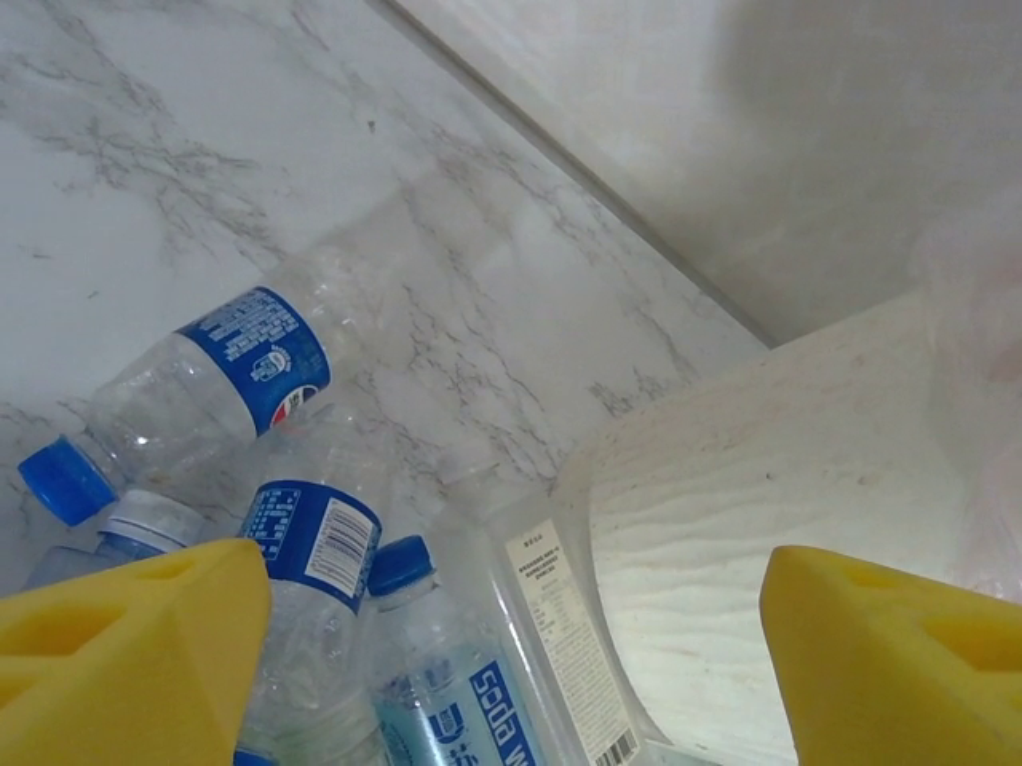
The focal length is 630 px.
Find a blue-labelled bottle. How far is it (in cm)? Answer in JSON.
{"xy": [444, 693], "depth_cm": 26.7}
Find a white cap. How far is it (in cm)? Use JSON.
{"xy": [150, 519], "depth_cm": 22.8}
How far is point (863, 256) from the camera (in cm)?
54.6
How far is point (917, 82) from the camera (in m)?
0.414
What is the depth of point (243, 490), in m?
0.292
